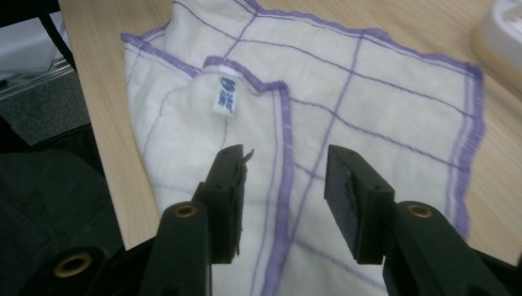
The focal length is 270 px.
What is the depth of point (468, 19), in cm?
22.2
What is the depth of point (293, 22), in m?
0.228
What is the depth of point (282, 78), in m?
0.200
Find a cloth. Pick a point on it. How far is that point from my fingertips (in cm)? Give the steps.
Where the fingertips would meet: pixel (281, 163), depth ≈ 11.2 cm
Cloth: pixel (280, 83), depth ≈ 19.8 cm
Forward = object depth − fingertip depth = 19.8 − 11.2 = 8.6 cm
Right of the fingertips ≈ 0.6 cm
Down from the fingertips ≈ -5.4 cm
Straight-line distance = √(forward² + right² + down²) = √(8.6² + 0.6² + (-5.4)²) = 10.2 cm
